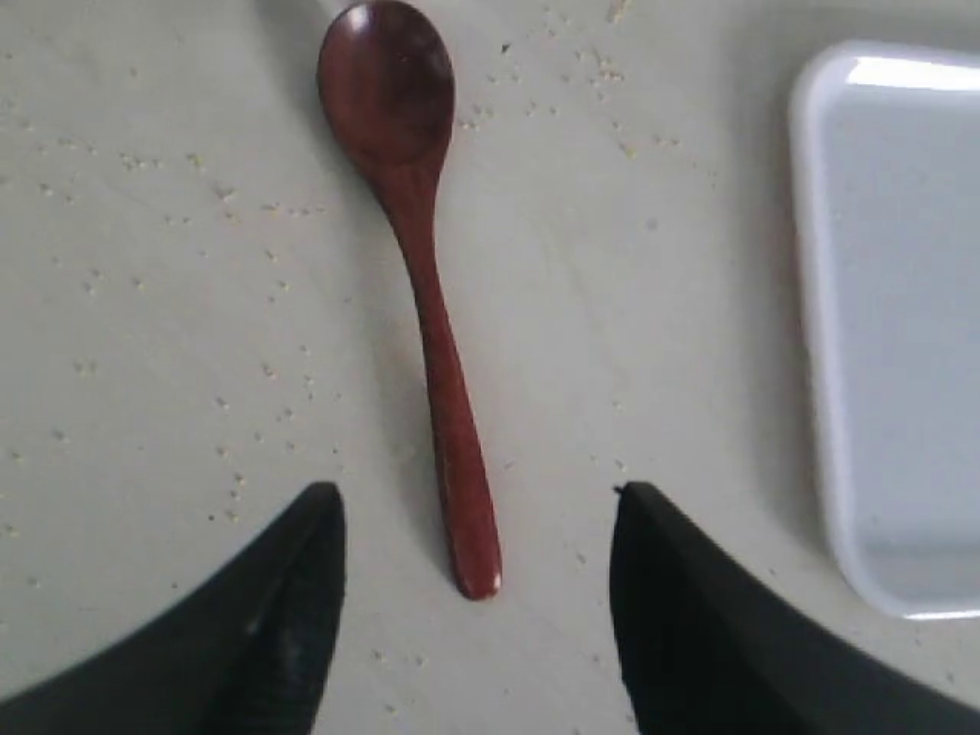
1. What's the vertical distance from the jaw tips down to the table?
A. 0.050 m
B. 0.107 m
B
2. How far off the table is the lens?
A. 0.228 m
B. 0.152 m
A
